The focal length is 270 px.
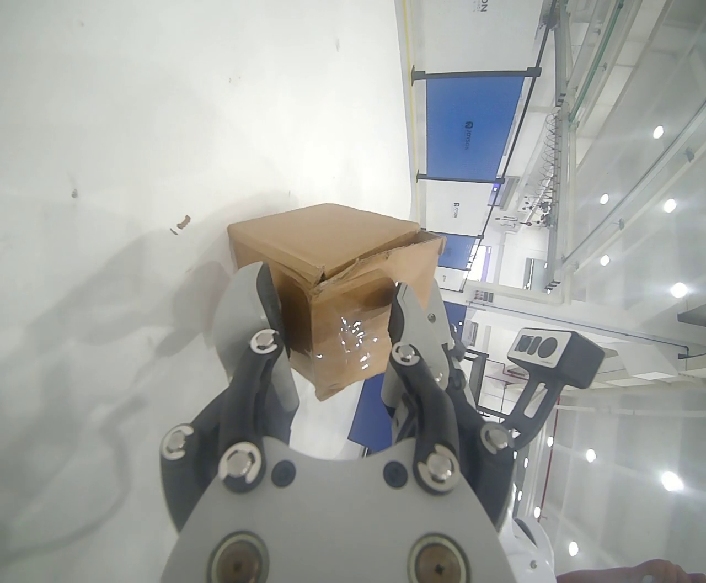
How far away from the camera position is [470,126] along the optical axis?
287.9 centimetres

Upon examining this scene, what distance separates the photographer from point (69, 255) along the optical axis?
88mm

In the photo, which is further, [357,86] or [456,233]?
[456,233]

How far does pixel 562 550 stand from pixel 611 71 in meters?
9.27

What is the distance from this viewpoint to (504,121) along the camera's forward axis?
8.780 feet

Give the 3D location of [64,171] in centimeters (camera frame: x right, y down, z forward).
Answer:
(-9.4, -4.0, 8.2)

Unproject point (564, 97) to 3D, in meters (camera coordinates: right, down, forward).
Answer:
(4.912, -4.276, 5.389)

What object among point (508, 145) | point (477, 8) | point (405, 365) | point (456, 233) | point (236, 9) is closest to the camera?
point (405, 365)

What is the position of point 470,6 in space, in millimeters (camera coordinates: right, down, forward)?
(1033, -2305, 1941)

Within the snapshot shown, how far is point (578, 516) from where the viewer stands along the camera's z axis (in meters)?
4.99

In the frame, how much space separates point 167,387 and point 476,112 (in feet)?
11.70

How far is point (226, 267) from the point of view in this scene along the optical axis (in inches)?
6.26

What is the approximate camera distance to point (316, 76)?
7.81 inches

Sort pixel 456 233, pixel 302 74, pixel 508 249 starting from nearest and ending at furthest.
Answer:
pixel 302 74 < pixel 456 233 < pixel 508 249

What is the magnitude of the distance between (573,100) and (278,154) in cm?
820.5

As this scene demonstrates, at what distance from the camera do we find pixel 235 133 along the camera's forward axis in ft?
0.47

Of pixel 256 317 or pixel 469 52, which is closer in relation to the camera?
pixel 256 317

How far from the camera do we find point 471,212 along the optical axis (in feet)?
13.54

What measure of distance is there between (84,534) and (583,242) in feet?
23.87

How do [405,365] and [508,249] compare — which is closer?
[405,365]

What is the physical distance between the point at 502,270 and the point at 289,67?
7.68 meters

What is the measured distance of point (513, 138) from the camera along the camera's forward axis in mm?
2828
